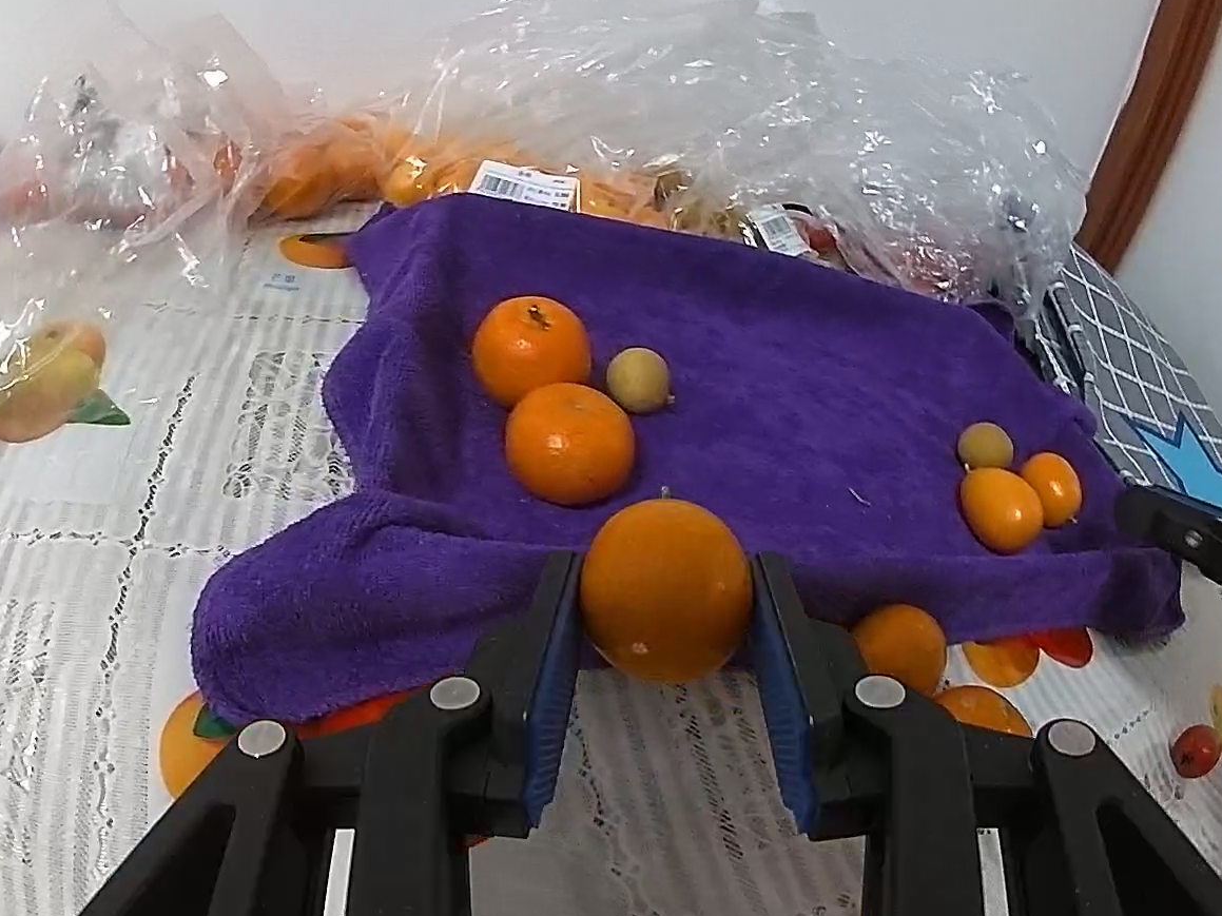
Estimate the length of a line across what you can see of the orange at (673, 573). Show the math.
Real size ≈ 3.2 cm
Edge pixels: (635, 676), (698, 506)
Size in pixels = sqrt((698 - 635)^2 + (676 - 506)^2) = 181 px
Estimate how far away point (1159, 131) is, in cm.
52.4
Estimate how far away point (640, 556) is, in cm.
10.4
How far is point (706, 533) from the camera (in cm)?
10.8
